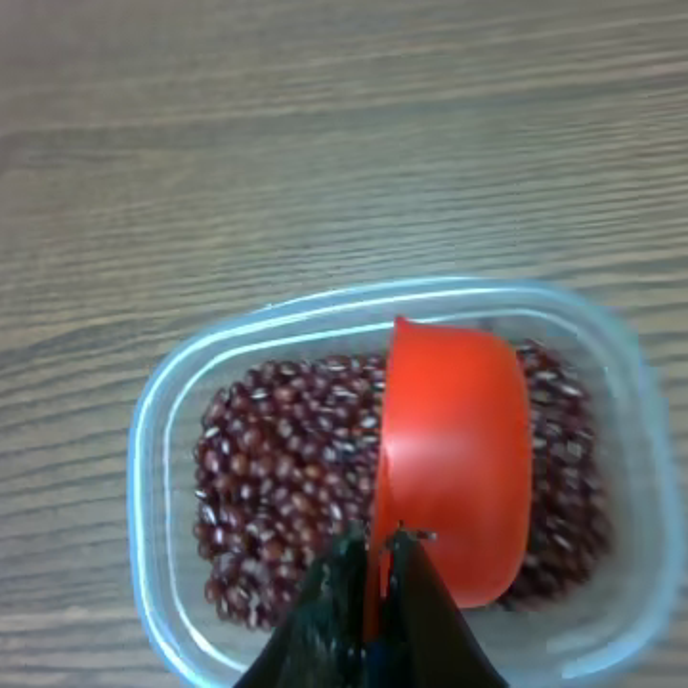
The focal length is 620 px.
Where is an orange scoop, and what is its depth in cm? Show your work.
Location: (455, 423)
Edges: (380, 457), (531, 471)
Size in the image = √((531 − 380)² + (471 − 457)²) = 152 px
True size ≈ 3.1 cm
Distance = focal length × true size ÷ size in the image = 620 × 3.1 ÷ 152 = 12.6 cm
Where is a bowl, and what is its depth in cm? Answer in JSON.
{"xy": [566, 643], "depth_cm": 17.3}
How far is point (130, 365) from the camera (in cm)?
26.9
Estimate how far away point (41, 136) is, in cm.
29.5
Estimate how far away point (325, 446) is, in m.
0.215
